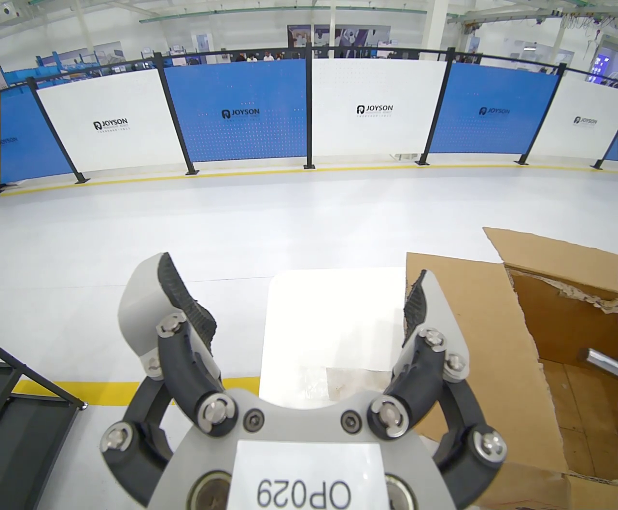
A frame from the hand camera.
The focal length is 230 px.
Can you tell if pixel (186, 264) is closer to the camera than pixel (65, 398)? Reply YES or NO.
NO
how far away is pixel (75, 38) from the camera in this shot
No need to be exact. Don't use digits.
four hundred twenty centimetres
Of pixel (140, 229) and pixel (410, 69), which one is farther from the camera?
pixel (410, 69)
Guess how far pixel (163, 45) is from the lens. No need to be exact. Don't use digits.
four hundred fifty centimetres
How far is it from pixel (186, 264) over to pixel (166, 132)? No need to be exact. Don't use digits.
one hundred eighty-nine centimetres
